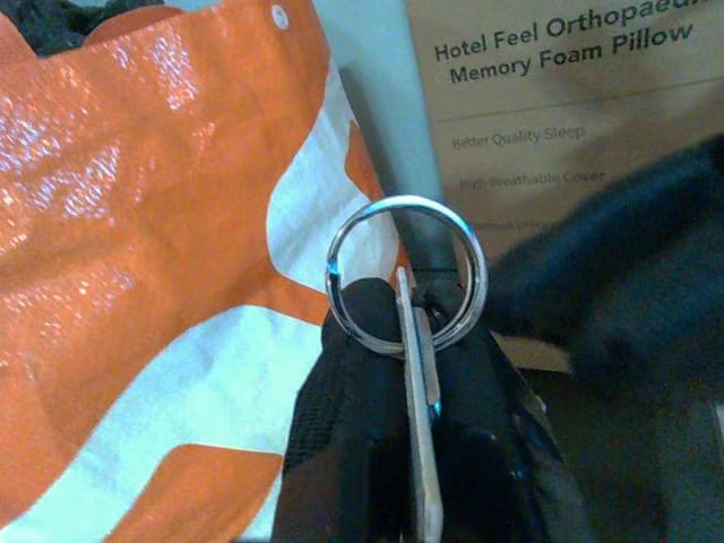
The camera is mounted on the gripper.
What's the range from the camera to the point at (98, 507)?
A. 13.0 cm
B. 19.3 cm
B. 19.3 cm
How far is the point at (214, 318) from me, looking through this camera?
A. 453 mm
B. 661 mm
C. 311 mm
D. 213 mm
D. 213 mm
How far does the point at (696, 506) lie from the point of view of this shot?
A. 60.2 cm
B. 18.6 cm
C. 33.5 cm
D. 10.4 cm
C. 33.5 cm
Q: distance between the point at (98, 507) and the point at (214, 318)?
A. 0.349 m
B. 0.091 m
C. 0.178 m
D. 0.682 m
B. 0.091 m
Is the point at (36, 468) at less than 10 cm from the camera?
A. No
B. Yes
A. No
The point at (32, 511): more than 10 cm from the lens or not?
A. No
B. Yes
B. Yes
